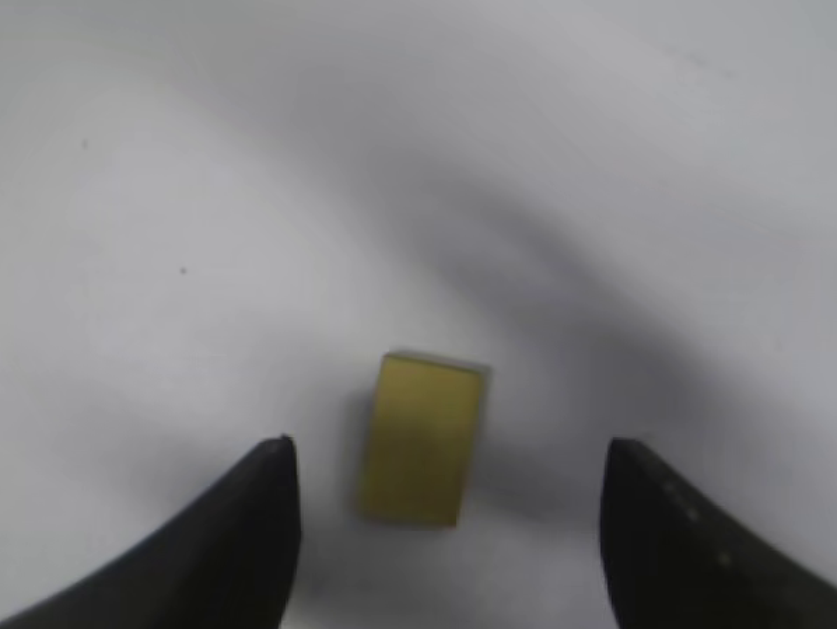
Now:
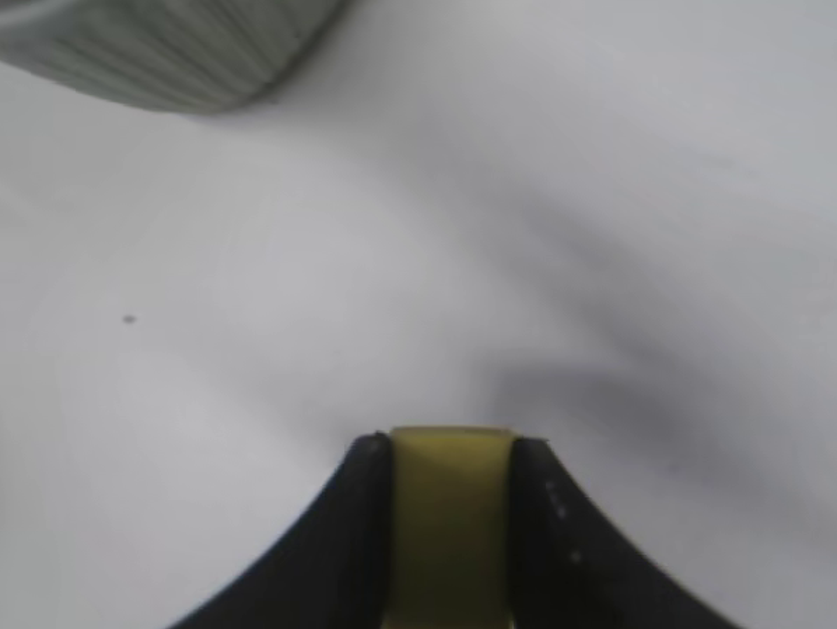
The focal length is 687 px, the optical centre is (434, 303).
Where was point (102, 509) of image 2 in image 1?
out of view
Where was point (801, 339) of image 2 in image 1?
[774, 266]
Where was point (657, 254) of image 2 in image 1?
[604, 150]
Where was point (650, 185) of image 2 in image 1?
[599, 59]
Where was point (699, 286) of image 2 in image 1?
[654, 194]
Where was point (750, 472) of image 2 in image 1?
[705, 431]
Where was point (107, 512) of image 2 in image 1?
out of view
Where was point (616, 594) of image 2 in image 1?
on the gripper
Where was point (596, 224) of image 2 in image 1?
[529, 108]
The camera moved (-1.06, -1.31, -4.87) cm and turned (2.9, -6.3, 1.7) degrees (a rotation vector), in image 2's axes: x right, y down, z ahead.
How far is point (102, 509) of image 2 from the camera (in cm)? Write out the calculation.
Match in image 1: out of view, so can't triangulate
Depth ~ 20.6 cm
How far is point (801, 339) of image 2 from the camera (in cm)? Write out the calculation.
Match in image 1: (774, 266)
Lens distortion: small
With the camera's turn undone = (774, 266) rotated by (-2.9, 6.3, -1.7) degrees = (872, 288)
Parallax in x = 872 - 801 = 71 px
Pixels from centre = 872 - 434 = 438 px
Depth = (focal length * move right - pixels from centre * move ahead) / parallax = (687 * (-1.06) - 438 * (-4.87)) / 71 = (-728.22 - (-2133.06)) / 71 = 1404.84 / 71 = 19.8 cm
